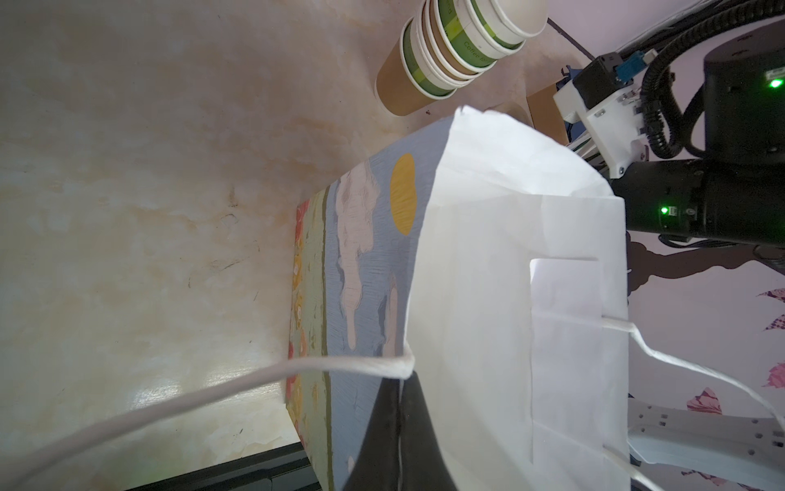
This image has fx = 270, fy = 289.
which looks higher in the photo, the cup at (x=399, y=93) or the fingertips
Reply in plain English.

In the photo, the cup at (x=399, y=93) appears higher than the fingertips.

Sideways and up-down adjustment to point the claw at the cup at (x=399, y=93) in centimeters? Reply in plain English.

The offset is 0.8 cm to the right and 8.2 cm up.

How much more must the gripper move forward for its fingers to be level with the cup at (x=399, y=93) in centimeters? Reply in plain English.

The cup at (x=399, y=93): 30.5 cm.

